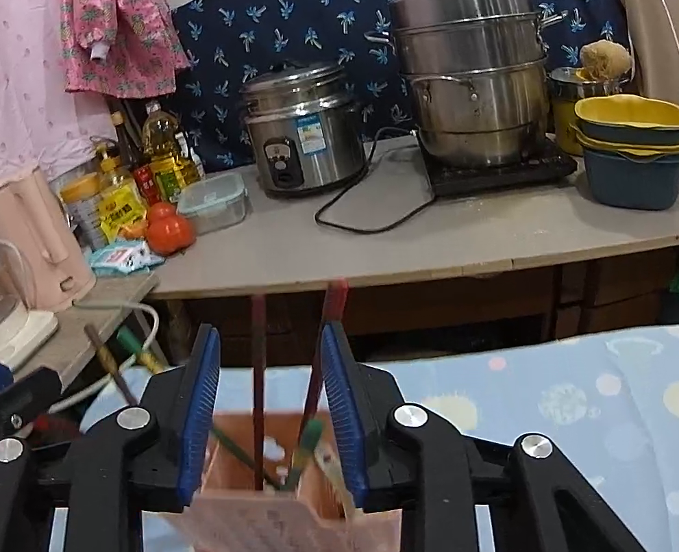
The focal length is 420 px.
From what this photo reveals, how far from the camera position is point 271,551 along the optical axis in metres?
0.259

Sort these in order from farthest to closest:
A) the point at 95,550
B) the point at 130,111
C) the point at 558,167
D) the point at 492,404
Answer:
the point at 130,111 → the point at 558,167 → the point at 492,404 → the point at 95,550

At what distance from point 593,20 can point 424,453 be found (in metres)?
1.071

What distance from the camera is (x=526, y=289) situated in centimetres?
70.0

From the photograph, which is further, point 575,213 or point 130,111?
point 130,111

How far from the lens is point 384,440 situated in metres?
0.080

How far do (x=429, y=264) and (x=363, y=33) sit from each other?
2.193 ft

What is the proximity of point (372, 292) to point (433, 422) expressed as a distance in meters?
0.624

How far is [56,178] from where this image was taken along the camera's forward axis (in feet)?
2.902

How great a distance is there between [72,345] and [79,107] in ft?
2.443

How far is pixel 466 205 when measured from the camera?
709 millimetres

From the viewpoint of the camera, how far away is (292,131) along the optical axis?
0.802 m

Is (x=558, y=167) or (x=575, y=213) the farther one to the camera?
(x=558, y=167)

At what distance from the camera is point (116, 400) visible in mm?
493

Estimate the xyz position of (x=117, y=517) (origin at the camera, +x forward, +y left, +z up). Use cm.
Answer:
(5.1, 3.1, -3.8)

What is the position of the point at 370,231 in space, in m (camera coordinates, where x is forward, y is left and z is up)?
(0.694, -0.051, 0.073)

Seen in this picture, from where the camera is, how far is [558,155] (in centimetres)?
70.0

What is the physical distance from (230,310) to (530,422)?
1.741 ft

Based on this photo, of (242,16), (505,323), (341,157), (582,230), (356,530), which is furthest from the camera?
(242,16)

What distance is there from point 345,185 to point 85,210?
0.585 m

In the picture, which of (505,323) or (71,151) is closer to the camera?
(505,323)

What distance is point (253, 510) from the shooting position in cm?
21.8

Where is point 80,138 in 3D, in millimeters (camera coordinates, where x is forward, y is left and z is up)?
(936, 683, 360)
